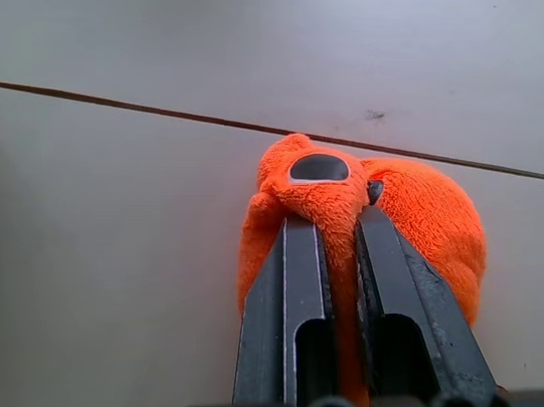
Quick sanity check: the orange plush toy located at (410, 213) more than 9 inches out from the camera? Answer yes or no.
no
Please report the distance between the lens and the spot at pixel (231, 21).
about 6.6 inches
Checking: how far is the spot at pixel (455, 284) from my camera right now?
about 3.6 inches
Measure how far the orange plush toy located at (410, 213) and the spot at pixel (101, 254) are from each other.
about 3.4 inches
